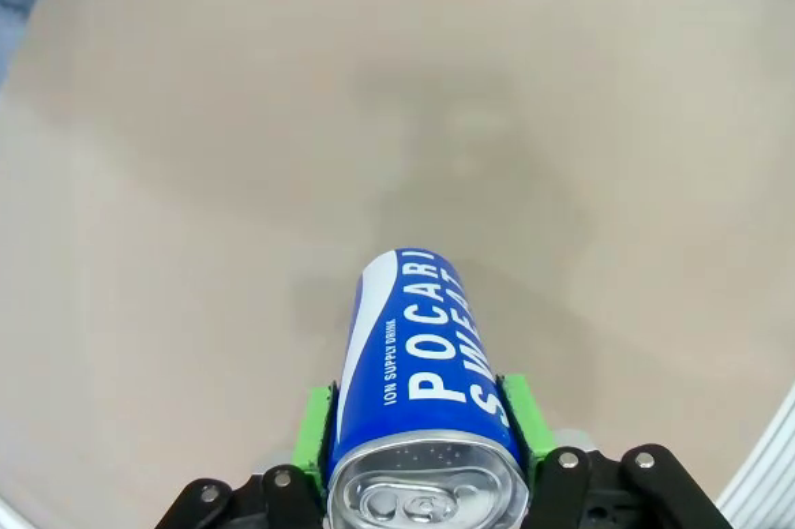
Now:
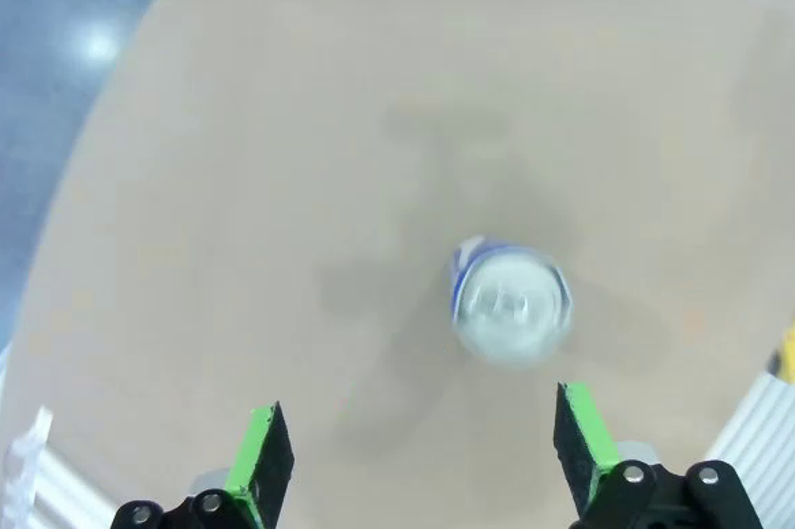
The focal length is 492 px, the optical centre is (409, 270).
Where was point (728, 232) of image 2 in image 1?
[763, 206]
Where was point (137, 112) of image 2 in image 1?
[23, 117]
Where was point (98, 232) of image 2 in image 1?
[0, 263]
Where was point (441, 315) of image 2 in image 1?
hidden
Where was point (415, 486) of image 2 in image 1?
out of view
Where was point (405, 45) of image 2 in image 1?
out of view
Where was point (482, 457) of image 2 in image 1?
hidden
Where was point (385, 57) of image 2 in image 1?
[302, 8]
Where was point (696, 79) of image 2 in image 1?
[713, 13]
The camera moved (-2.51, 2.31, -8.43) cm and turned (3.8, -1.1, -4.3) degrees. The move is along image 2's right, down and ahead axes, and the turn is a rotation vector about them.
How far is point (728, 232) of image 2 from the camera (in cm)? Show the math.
Match in image 1: (763, 206)
Lens distortion: too large to triangulate
Depth ≈ 32.6 cm
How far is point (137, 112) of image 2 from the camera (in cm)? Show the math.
Match in image 1: (23, 117)
Lens distortion: too large to triangulate
Depth ≈ 34.2 cm
